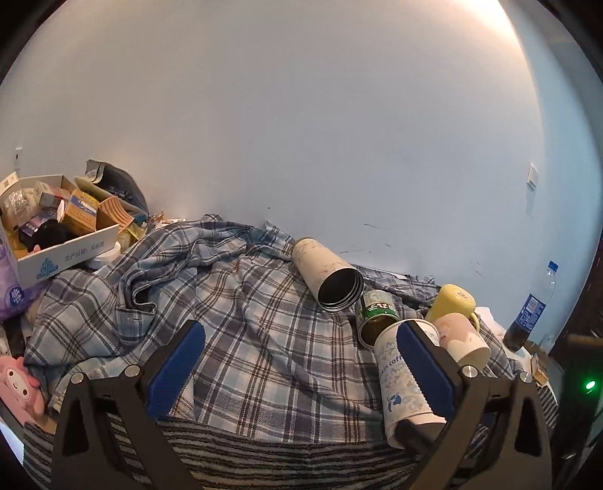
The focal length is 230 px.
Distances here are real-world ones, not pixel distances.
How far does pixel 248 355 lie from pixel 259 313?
85 mm

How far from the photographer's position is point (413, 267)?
64.4 cm

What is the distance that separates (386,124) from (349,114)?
0.322ft

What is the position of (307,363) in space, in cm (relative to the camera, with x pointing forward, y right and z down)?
(25.9, 0.8, 13.3)

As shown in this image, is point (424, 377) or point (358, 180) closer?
point (424, 377)

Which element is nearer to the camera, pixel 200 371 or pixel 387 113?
pixel 200 371

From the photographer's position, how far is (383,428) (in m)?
0.183

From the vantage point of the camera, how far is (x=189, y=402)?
0.507 feet

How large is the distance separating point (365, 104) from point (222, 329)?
0.547 metres

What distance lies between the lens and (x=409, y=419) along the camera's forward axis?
13.9cm

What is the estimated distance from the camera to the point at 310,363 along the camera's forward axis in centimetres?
26.0

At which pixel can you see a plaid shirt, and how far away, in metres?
(226, 302), 0.321 metres

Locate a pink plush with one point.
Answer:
(19, 385)

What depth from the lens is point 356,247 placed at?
0.602 m

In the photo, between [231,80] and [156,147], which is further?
[156,147]

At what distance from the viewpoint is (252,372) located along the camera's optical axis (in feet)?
0.739

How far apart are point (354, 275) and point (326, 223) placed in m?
0.212

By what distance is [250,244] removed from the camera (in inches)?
19.88

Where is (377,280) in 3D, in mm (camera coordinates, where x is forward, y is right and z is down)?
(517, 178, 62)
